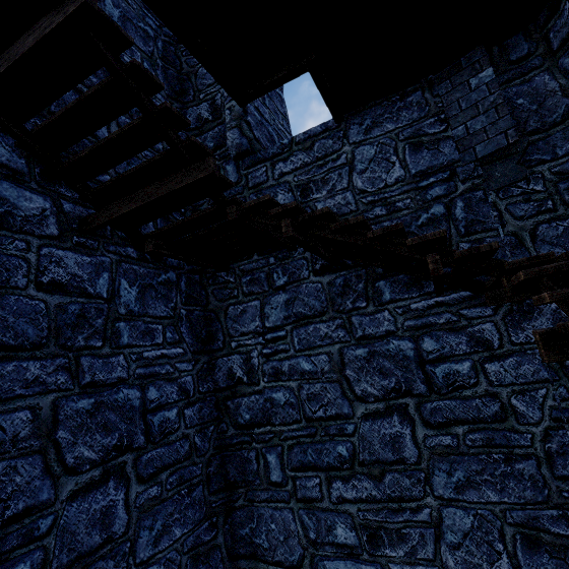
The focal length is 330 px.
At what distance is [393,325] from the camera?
4506 mm

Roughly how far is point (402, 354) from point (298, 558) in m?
3.29

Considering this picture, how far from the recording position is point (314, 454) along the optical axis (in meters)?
4.79

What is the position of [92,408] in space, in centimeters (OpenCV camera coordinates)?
(-218, 142, 383)

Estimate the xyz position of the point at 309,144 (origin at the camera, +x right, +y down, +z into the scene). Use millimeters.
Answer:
(433, -2379, 5460)

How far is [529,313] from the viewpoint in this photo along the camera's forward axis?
12.5 feet

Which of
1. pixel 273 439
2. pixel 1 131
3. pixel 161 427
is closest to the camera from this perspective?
pixel 1 131

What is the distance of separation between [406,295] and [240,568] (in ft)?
15.7

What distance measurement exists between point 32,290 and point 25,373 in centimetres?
86

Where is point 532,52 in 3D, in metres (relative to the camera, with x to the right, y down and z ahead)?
(3.25, -3.04, 4.07)

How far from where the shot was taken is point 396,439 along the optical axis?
170 inches

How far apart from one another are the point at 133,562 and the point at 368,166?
234 inches

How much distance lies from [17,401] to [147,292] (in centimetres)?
205

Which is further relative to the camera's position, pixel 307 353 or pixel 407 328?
pixel 307 353

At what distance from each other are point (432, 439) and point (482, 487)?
70 centimetres

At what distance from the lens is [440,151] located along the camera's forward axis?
450cm

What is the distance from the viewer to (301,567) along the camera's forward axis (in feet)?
15.4

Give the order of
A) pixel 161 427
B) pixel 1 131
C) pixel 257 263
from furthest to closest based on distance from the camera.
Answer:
pixel 257 263 > pixel 161 427 > pixel 1 131

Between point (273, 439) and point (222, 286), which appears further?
point (222, 286)

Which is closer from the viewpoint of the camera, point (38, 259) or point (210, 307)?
point (38, 259)

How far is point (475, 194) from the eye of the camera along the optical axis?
4.24 m

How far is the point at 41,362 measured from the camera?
348cm

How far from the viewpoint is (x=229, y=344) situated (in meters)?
5.68
